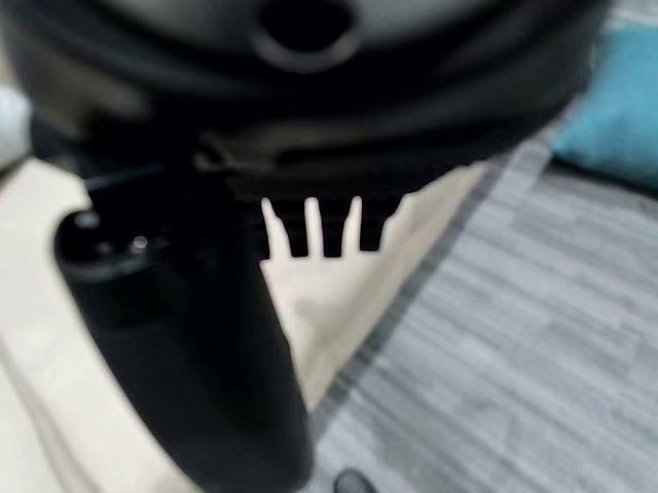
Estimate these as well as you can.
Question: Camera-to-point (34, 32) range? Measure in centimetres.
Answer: 4.3

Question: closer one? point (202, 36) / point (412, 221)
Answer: point (202, 36)

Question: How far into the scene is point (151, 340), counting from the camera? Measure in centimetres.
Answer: 6.3

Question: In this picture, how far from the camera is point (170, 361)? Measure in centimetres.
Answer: 6.6

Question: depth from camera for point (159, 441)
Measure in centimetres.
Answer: 7.8

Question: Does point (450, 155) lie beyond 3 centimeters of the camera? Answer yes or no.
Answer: yes

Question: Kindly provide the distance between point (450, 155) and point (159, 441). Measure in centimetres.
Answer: 9.6

